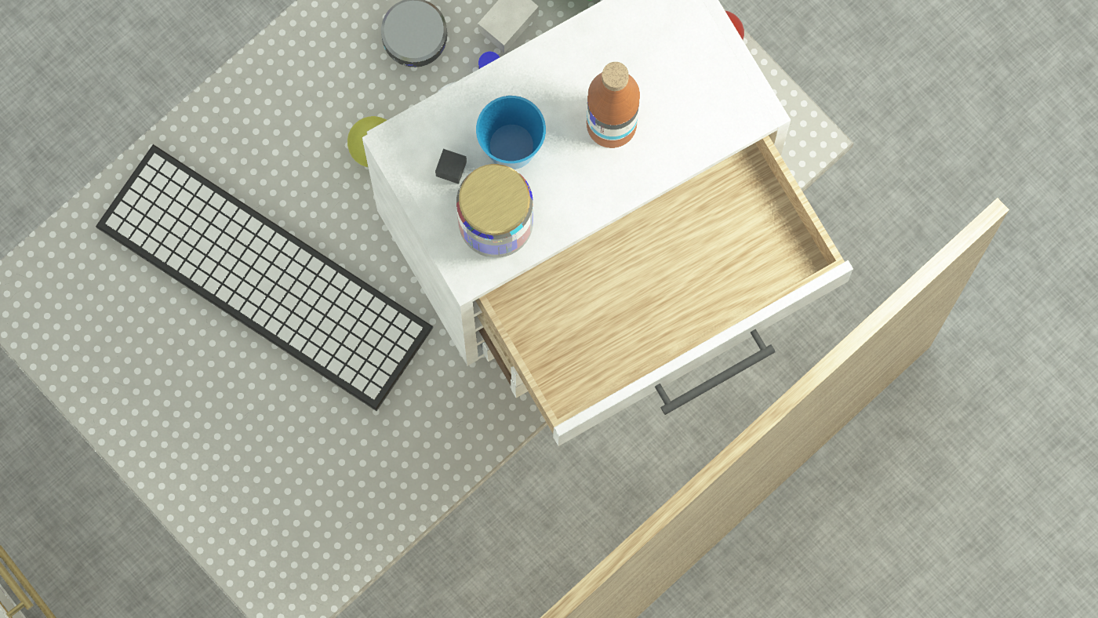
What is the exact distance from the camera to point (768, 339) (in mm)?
5350

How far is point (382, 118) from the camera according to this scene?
186.25 inches

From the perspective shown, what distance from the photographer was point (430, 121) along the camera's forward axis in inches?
171.85

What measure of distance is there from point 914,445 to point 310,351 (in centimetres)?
104.3

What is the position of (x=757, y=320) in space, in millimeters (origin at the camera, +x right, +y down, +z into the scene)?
(244, 13, 4339)

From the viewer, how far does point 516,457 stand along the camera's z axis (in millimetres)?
5317

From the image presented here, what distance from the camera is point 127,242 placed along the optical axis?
15.535 ft

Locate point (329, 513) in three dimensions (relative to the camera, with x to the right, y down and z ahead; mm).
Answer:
(-279, 259, 4684)

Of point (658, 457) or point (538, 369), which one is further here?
point (658, 457)

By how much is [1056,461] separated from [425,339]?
108.4cm

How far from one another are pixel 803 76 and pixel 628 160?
111.6 centimetres

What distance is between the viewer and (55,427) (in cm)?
532.4

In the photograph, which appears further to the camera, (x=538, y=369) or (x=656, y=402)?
(x=656, y=402)

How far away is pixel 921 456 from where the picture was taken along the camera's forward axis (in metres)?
5.317

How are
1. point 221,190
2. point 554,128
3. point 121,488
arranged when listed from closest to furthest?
point 554,128 < point 221,190 < point 121,488

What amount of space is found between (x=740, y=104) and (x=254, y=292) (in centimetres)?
73.1

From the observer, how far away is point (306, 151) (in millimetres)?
4772

